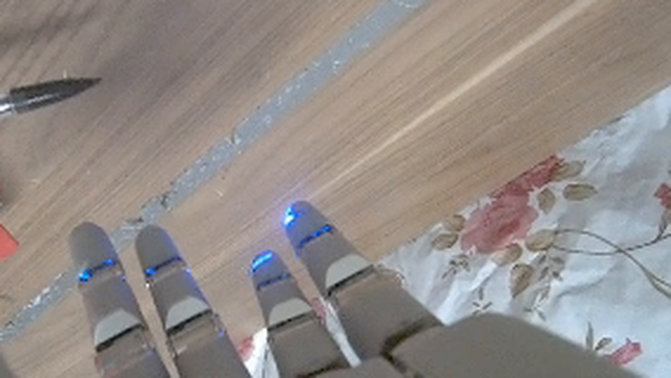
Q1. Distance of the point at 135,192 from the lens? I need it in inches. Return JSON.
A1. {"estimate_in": 12}

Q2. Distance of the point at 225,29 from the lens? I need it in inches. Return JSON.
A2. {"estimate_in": 10}

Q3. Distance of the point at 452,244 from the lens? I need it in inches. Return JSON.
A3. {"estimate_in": 20}

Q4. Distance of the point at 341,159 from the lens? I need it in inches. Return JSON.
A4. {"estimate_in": 15}

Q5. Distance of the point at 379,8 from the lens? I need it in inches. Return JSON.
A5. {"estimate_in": 11}

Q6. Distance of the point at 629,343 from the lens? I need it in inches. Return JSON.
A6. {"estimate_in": 16}

